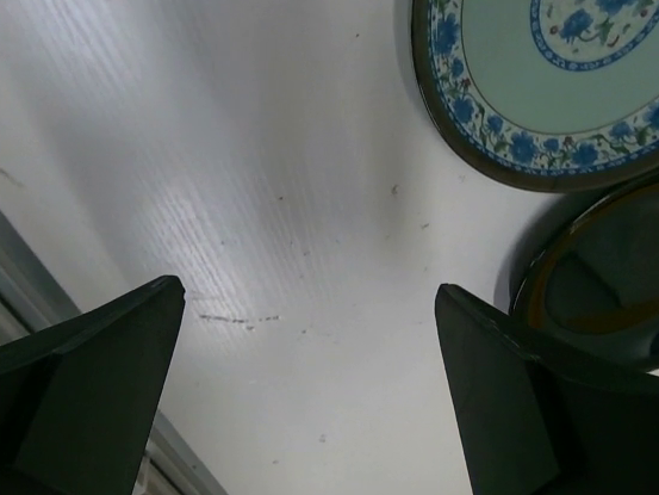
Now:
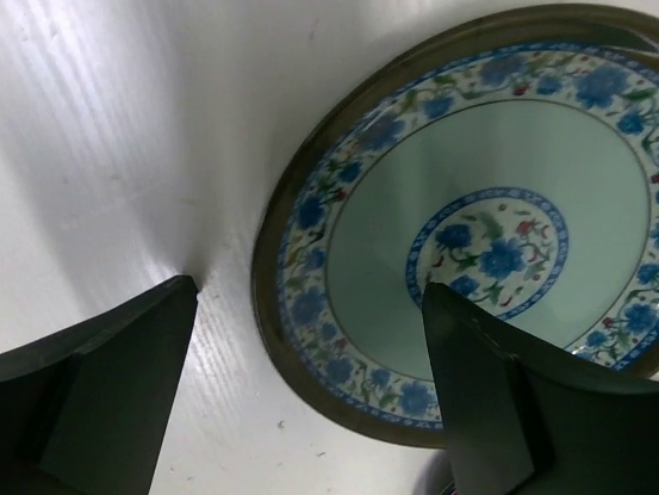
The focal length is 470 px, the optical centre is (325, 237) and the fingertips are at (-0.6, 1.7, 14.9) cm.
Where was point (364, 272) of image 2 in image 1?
[495, 2]
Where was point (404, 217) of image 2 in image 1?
out of view
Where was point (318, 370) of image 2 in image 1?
[448, 104]
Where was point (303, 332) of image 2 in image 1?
[439, 61]
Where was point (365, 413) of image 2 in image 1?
[483, 154]
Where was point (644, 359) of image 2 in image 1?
out of view
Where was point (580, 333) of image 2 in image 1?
out of view
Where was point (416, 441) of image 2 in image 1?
[524, 185]
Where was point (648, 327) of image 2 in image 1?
out of view
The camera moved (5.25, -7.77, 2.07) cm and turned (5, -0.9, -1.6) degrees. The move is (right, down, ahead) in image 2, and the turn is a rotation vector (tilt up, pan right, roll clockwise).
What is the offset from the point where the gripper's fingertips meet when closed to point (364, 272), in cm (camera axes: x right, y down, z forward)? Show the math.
In image 1: (495, 2)
Lens distortion: small
Without the rotation = (495, 2) rotated by (-5, 0.9, 1.6) degrees = (502, 55)
Disparity in y = 55 − 272 = -217 px
Pixels from centre = 55 − 237 = -182 px
Depth = (focal length × move down − pixels from centre × move ahead) ÷ disparity = (470 × (-7.77) − (-182) × 2.07) ÷ (-217) = (-3651.9 − (-376.74)) ÷ (-217) = -3275.16 ÷ (-217) = 15.1 cm
Right of the camera = (x − centre x) × depth ÷ focal length = (364 − 325) × 15.1 ÷ 470 = 1.3 cm
Down from the camera = (y − centre y) × depth ÷ focal length = (272 − 237) × 15.1 ÷ 470 = 1.1 cm
Offset = (right, down, depth) − fingertips = (1.3, 1.1, 15.1) − (-0.6, 1.7, 14.9) = (1.9, -0.6, 0.2) cm
Is that point where the fingertips would close? maybe
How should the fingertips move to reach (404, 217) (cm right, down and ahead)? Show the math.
In image 1: out of view, so can't triangulate
Depth by eye ≈ 14.0 cm
Right of the camera = (x − centre x) × depth ÷ focal length = (404 − 325) × 14.0 ÷ 470 = 2.4 cm
Down from the camera = (y − centre y) × depth ÷ focal length = (217 − 237) × 14.0 ÷ 470 = -0.6 cm
Offset = (right, down, depth) − fingertips = (2.4, -0.6, 14.0) − (-0.6, 1.7, 14.9) = (3.0, -2.3, -0.9) cm
Is that point where the fingertips would close? no
